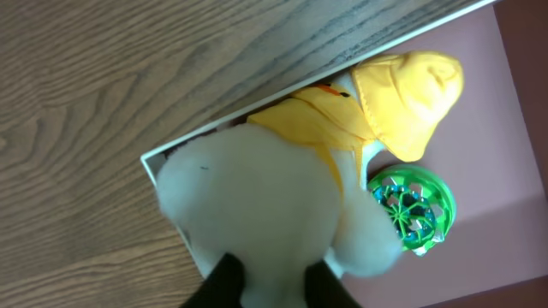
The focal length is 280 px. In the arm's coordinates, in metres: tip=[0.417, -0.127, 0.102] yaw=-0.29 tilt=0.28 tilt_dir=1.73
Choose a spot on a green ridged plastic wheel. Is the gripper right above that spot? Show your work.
Green ridged plastic wheel: pixel (413, 195)
Going straight down, the gripper lands at: (272, 253)
Error right in the picture ≈ 0.073 m
Error up in the picture ≈ -0.004 m
Picture right, in the arm's axes = (cos(yaw), sin(yaw)) = (cos(-0.29), sin(-0.29)) = (0.958, -0.286)
Picture up, in the arm's axes = (-sin(yaw), cos(yaw)) = (0.286, 0.958)
Move = error right × picture right + error up × picture up = 0.073 × (0.958, -0.286) + (-0.004) × (0.286, 0.958) = (0.069, -0.025) m
New position = tip + move = (0.417, -0.127) + (0.069, -0.025) = (0.486, -0.152) m
Distance to move = √(0.069² + (-0.025)²) = 0.073 m
Lined up (within 0.02 m)? 0.073 ≥ 0.02, so no
